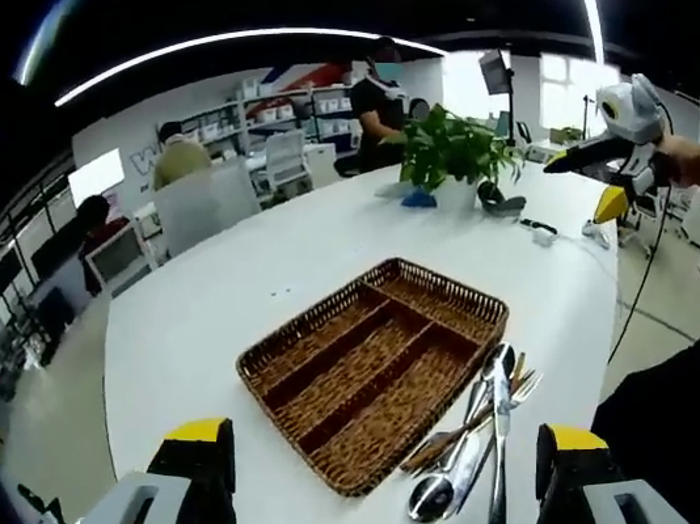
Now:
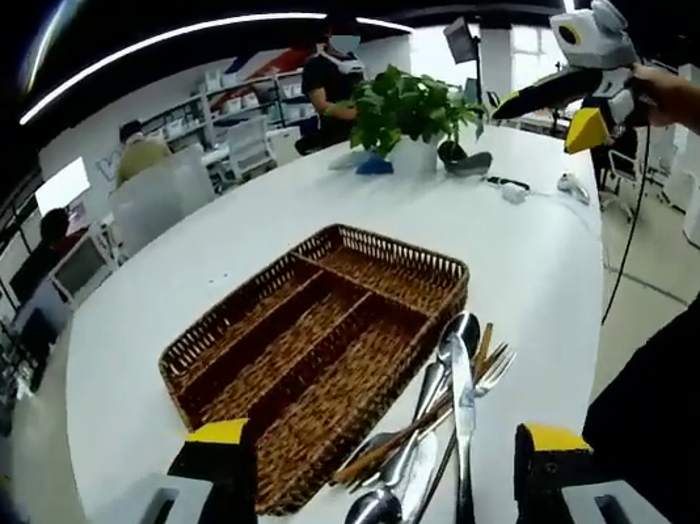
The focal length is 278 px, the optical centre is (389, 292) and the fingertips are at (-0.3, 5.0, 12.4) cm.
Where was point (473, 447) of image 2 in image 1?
[507, 445]
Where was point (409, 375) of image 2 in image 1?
[461, 389]
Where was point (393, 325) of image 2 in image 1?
[448, 350]
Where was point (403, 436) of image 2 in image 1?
[456, 435]
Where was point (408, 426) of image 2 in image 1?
[460, 427]
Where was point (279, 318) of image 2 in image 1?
[353, 337]
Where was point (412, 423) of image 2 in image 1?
[463, 425]
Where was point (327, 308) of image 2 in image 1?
[391, 331]
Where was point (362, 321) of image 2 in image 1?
[423, 344]
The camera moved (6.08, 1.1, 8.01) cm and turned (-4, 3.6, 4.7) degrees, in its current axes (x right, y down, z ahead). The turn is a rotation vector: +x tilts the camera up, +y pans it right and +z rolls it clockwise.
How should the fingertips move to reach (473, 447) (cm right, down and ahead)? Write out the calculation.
In image 1: (507, 445)
Lens distortion: too large to triangulate
Depth by eye ≈ 22.0 cm
Right of the camera ≈ 7.7 cm
Down from the camera ≈ 14.3 cm
From the fingertips = (right, down, depth) - fingertips = (7.7, 14.3, 22.0) - (-0.3, 5.0, 12.4) = (8.0, 9.3, 9.6) cm
Between the fingers? no
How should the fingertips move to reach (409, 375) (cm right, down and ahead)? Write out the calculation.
In image 1: (461, 389)
Lens distortion: too large to triangulate
Depth by eye ≈ 27.4 cm
Right of the camera ≈ 2.0 cm
Down from the camera ≈ 8.4 cm
From the fingertips = (right, down, depth) - fingertips = (2.0, 8.4, 27.4) - (-0.3, 5.0, 12.4) = (2.3, 3.4, 15.0) cm
Between the fingers? no
